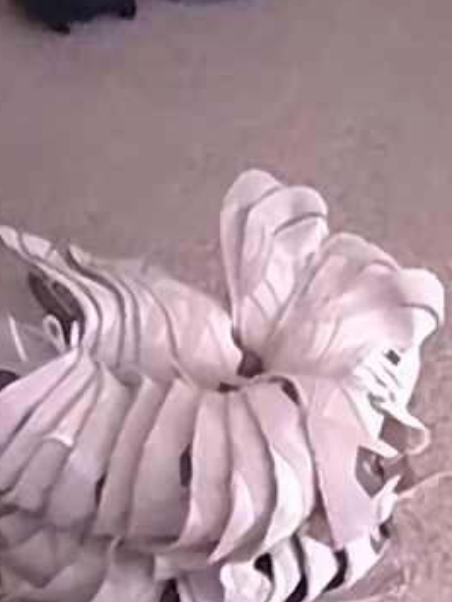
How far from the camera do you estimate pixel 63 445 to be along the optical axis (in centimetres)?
80.7

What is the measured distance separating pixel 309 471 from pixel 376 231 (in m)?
0.562

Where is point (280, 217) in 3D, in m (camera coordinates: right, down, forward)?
(0.050, -0.076, 0.946)

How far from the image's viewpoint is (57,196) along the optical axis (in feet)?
4.180

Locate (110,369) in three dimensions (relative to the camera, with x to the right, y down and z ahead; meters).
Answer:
(-0.100, 0.059, 0.864)

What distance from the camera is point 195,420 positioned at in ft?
2.626

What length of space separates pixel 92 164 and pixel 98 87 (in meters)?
0.099

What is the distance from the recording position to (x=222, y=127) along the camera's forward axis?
1324 mm

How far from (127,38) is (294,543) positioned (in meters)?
0.849

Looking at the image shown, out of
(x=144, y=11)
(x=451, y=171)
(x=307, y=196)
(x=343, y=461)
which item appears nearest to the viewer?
(x=343, y=461)

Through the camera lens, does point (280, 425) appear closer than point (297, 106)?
Yes

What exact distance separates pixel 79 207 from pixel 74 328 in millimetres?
437

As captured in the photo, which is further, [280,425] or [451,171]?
[451,171]

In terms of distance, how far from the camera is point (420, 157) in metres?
1.357

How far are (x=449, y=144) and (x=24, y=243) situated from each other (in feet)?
2.212

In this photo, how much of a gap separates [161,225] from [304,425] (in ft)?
1.704

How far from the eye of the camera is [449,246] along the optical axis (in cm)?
125.7

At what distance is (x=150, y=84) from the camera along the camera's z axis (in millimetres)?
1334

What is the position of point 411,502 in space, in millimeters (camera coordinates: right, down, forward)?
(186, 202, 1005)

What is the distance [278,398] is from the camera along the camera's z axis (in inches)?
31.59

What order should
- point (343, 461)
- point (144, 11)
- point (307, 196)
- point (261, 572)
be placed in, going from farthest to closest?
point (144, 11) → point (307, 196) → point (261, 572) → point (343, 461)

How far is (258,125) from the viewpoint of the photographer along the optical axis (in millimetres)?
1338
